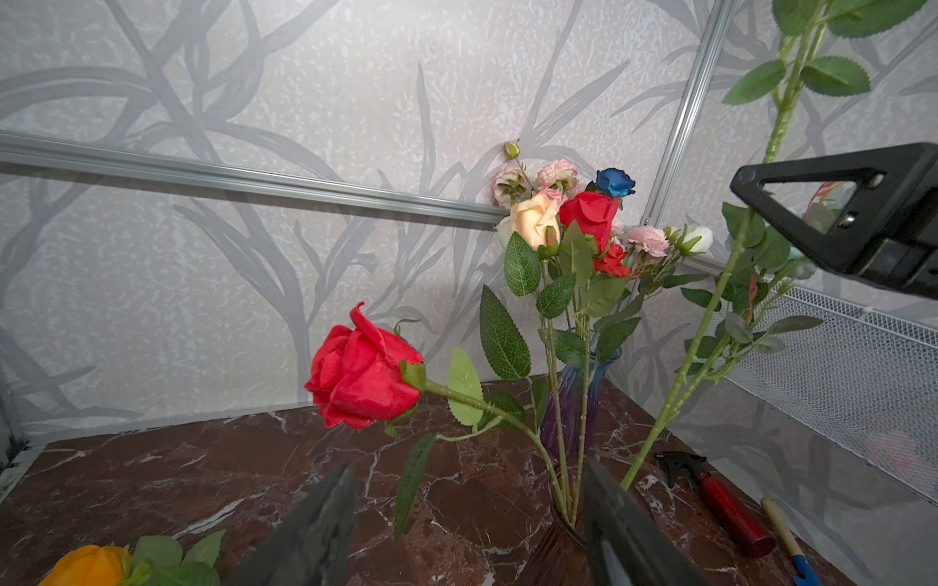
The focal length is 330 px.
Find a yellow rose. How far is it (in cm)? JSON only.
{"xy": [529, 220], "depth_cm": 30.5}
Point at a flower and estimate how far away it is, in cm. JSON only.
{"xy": [356, 385], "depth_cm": 15.2}
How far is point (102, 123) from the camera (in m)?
0.418
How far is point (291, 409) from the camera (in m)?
0.620
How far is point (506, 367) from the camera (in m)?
0.247
